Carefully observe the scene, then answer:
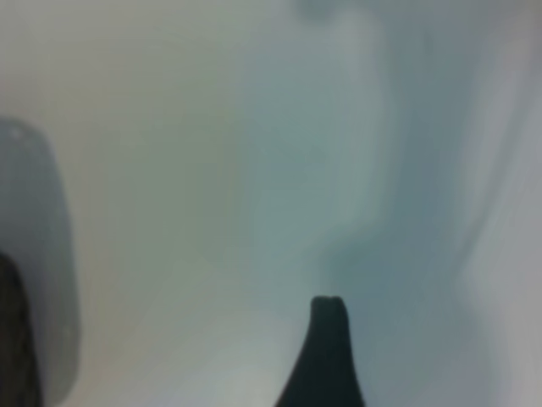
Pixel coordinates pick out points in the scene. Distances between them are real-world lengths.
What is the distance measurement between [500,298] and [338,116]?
18.2 centimetres

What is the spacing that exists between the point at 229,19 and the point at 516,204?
0.841 ft

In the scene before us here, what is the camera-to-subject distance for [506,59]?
1.032 ft

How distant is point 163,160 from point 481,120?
0.777 ft

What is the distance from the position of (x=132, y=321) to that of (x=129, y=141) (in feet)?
0.486

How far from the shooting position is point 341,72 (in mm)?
318

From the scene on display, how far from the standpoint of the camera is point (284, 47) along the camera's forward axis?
1.043 ft

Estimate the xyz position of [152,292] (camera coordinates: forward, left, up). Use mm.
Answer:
(358, 99, -80)

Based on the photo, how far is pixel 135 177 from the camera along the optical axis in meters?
0.335

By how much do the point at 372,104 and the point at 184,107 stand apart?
0.459 feet

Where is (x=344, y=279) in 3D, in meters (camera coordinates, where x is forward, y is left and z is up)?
(0.345, -0.056, -0.068)

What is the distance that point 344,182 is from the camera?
1.069 feet

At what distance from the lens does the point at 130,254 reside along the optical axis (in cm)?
36.0

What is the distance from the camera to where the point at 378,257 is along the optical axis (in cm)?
33.5

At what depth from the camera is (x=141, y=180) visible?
0.335 m

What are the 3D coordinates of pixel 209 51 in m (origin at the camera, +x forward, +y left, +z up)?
(0.321, 0.047, 0.105)

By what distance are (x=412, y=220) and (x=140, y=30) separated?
0.806ft

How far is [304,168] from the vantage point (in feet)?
1.075
